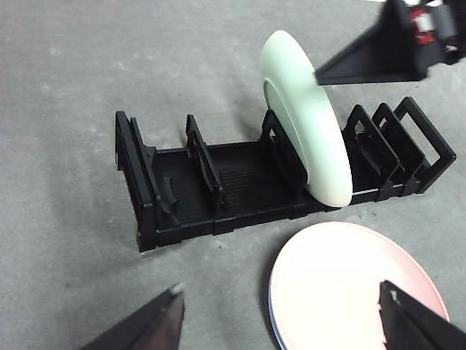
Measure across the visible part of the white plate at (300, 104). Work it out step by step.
Real size ≈ 17.6 cm
Opposite edges: (268, 39), (347, 204)
Apparent size = √((347 − 268)² + (204 − 39)²) = 183 px
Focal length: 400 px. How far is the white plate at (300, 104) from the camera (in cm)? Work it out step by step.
Depth = focal length × real size / apparent size = 400 × 17.6 / 183 = 38.5 cm
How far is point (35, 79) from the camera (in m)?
0.497
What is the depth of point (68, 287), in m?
0.366
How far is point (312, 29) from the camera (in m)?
0.775
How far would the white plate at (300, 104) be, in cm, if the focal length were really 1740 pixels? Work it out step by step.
Depth = focal length × real size / apparent size = 1740 × 17.6 / 183 = 167.3 cm
